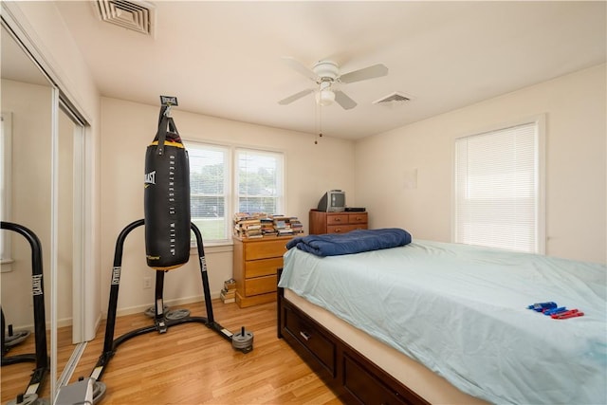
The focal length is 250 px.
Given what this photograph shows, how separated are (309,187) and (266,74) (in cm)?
219

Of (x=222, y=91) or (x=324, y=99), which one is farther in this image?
(x=222, y=91)

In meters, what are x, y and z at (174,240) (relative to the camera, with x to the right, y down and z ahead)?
(-1.10, 0.32, 2.09)

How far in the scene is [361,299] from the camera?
1.44m

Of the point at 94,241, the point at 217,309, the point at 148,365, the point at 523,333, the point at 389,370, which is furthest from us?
the point at 217,309

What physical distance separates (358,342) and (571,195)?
2453 mm

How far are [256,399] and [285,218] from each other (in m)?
2.21

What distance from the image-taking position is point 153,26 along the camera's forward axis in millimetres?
1678

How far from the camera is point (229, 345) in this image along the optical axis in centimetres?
222

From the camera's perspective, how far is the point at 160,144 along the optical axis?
2.02 meters

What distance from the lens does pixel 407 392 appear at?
1.15 m

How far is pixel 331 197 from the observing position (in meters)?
3.87

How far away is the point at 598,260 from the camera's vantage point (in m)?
2.12

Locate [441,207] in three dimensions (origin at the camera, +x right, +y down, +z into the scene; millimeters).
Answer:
(1852, 64, 3309)

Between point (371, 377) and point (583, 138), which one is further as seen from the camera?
point (583, 138)

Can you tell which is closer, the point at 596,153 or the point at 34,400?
the point at 34,400

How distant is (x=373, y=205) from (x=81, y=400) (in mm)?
3995

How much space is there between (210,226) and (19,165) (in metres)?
2.23

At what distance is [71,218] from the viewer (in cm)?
210

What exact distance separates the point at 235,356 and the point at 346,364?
102 centimetres

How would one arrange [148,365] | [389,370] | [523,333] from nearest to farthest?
1. [523,333]
2. [389,370]
3. [148,365]

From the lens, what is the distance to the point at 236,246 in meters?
3.36

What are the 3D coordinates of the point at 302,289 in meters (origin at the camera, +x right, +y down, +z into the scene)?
(-0.01, 0.70, 1.97)
